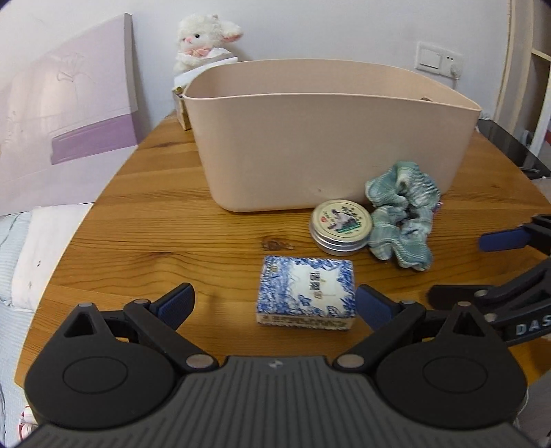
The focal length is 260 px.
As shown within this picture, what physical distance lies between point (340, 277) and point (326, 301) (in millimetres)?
21

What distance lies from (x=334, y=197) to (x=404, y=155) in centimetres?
7.6

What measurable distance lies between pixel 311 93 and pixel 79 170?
81.7 cm

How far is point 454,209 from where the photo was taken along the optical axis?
0.250 meters

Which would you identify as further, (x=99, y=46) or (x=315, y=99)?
(x=99, y=46)

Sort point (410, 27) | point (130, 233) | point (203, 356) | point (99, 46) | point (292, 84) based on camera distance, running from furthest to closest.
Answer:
point (410, 27)
point (99, 46)
point (292, 84)
point (130, 233)
point (203, 356)

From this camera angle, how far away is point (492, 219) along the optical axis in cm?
23.4

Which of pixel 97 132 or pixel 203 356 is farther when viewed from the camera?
pixel 97 132

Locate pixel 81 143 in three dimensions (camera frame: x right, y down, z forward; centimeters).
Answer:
(-59.0, -24.8, 58.3)

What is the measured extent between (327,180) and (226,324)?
14.2 centimetres

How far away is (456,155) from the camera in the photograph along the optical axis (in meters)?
0.206

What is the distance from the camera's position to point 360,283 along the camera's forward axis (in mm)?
191

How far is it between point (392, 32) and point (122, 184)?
28.94 inches

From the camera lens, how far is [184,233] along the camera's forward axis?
0.781 ft

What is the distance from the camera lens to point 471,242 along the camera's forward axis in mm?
211

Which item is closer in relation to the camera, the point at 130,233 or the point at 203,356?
the point at 203,356

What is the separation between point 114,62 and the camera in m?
0.474

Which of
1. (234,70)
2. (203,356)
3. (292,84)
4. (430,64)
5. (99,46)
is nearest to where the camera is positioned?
(203,356)

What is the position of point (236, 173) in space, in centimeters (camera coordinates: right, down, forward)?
(-3.3, -4.3, 20.7)

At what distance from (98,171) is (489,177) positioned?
0.958 m

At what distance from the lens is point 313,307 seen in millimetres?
154

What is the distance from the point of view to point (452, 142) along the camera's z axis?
0.193 meters

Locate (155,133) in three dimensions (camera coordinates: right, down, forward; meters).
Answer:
(-0.232, -0.178, 0.437)
